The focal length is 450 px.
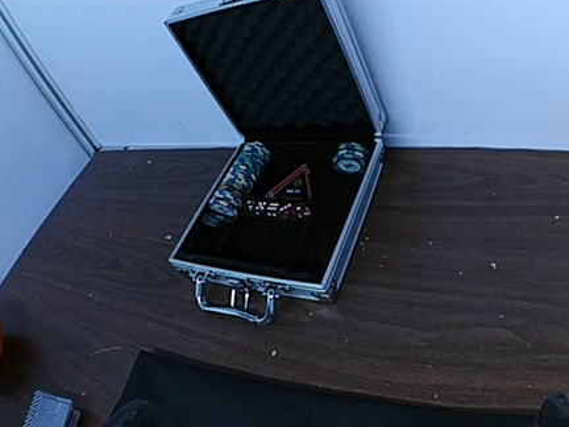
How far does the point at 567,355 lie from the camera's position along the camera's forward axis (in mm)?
300

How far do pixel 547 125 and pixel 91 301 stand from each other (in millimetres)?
613

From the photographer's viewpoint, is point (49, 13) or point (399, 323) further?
point (49, 13)

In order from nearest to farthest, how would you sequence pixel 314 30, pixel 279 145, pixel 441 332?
pixel 441 332 < pixel 314 30 < pixel 279 145

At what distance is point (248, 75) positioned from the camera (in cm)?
50.6

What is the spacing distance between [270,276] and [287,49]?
23.3 centimetres

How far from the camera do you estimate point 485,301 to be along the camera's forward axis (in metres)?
0.36

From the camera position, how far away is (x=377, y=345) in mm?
382

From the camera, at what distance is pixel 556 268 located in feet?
1.15

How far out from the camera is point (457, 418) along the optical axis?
30.6cm

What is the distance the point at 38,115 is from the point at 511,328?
0.89 m

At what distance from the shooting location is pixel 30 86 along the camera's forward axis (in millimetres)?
789

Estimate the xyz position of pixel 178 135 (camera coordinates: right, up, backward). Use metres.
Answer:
(-0.184, 0.132, -0.749)

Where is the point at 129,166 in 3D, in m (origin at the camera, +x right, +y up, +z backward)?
(-0.280, 0.081, -0.774)

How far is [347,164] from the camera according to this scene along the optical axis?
0.51 metres

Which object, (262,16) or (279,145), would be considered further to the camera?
(279,145)

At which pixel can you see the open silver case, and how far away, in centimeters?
[285,195], 54.1 centimeters

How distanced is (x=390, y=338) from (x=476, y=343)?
3.01 inches
